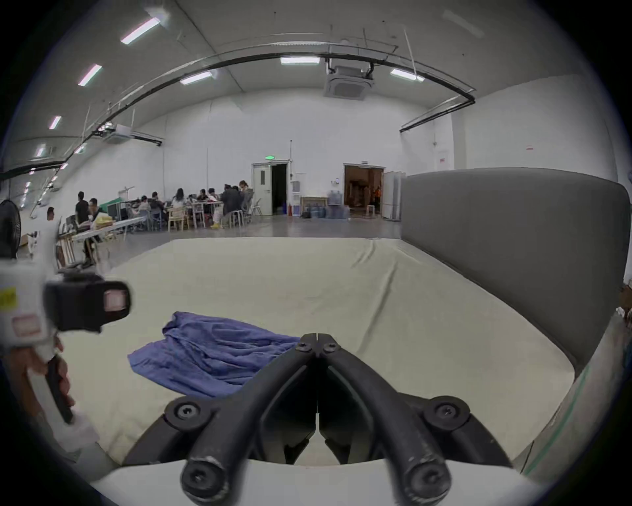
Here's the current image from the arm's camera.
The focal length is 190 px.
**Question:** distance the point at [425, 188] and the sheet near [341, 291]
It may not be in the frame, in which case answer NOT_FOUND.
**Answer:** 0.897 metres

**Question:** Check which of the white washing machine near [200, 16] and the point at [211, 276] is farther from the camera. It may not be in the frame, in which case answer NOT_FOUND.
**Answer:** NOT_FOUND

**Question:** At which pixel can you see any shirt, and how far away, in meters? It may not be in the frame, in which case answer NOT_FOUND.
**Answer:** [212, 352], 0.326 metres

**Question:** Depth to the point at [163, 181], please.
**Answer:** 6.194 metres

